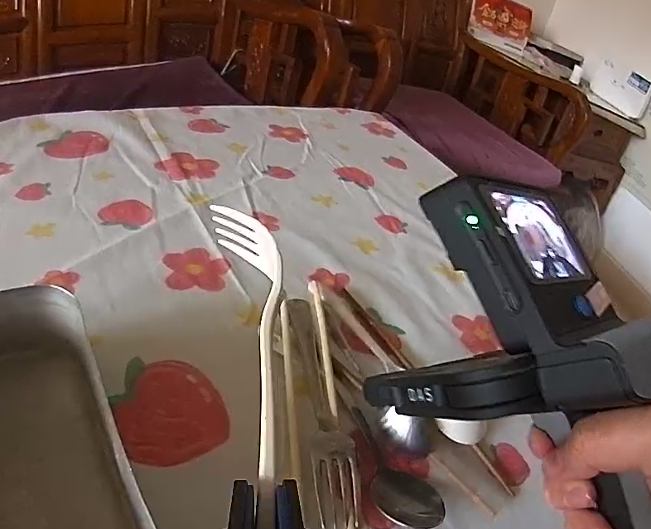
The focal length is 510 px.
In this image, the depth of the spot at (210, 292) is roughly 37 centimeters.
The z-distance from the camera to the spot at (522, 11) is 160 centimeters.
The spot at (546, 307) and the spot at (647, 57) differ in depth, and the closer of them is the spot at (546, 307).
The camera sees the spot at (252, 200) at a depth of 50 centimeters.
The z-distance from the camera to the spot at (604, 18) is 161 centimeters.
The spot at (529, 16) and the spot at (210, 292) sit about 178 centimeters from each other.
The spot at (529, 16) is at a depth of 162 centimeters.
